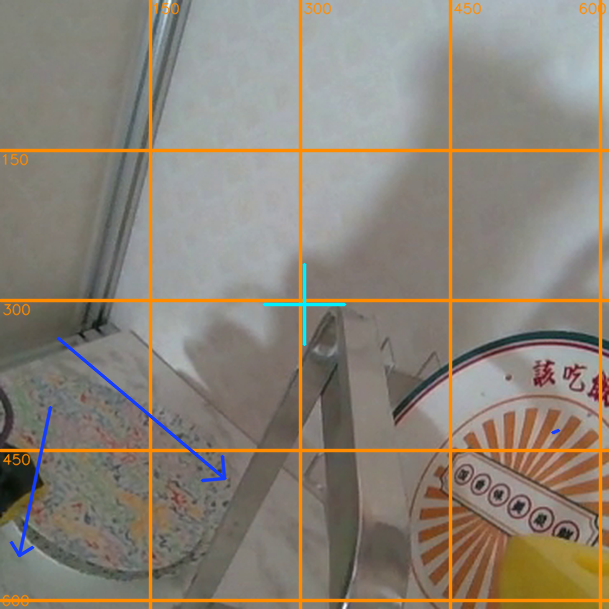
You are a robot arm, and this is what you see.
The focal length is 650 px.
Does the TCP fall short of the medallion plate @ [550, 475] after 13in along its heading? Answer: no
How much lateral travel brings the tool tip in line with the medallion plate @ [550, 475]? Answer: right by 5.3in
